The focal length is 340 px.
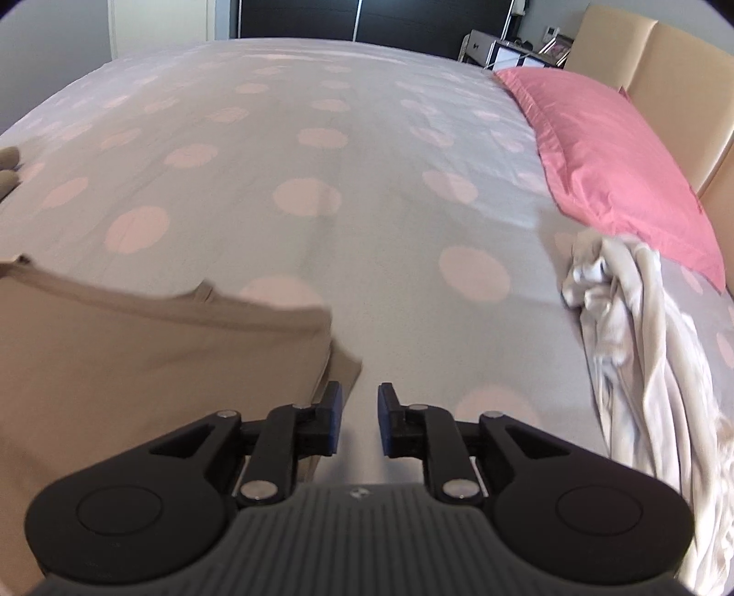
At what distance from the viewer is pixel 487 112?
66.2 centimetres

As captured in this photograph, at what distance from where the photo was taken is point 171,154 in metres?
0.362

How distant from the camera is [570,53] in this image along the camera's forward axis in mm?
1008

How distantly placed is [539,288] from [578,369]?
0.303ft

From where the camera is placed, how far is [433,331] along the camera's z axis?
0.260 metres

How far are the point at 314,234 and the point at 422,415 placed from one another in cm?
23.8

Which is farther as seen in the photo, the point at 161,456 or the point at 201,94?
the point at 201,94

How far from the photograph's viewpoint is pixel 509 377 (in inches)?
9.71

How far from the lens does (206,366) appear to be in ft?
0.685

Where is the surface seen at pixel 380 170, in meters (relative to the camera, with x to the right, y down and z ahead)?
(0.019, -0.171, 0.393)

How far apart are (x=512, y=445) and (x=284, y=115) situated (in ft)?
1.779

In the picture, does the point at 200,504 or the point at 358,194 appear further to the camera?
the point at 358,194

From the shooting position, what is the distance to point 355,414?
0.691 ft

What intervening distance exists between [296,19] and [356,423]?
253.2 cm

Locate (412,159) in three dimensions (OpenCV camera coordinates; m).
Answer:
(0.064, -0.204, 0.427)

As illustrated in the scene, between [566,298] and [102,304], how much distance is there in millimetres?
422

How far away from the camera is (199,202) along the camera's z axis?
30.8cm

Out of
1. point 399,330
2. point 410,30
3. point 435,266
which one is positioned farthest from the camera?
point 410,30

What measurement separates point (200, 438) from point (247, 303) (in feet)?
0.579

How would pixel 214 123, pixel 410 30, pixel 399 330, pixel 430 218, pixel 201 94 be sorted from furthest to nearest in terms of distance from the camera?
pixel 410 30
pixel 201 94
pixel 214 123
pixel 430 218
pixel 399 330

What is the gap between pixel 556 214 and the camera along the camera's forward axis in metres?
0.419

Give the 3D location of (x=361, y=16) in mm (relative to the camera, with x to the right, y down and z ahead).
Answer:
(-22, -1935, 1642)
